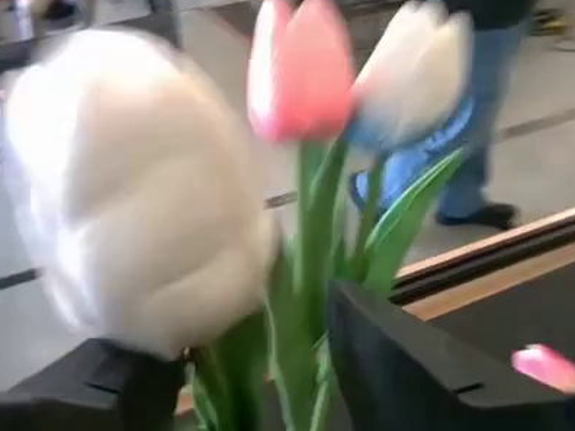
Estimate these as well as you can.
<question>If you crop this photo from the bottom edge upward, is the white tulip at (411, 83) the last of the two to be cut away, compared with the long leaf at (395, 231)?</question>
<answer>yes</answer>
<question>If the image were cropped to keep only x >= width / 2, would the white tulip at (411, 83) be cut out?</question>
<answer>no</answer>
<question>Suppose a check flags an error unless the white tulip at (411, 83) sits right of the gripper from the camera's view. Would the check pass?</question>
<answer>yes</answer>
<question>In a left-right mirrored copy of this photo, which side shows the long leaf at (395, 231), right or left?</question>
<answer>left</answer>
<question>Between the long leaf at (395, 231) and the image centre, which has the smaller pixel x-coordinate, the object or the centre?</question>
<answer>the centre</answer>
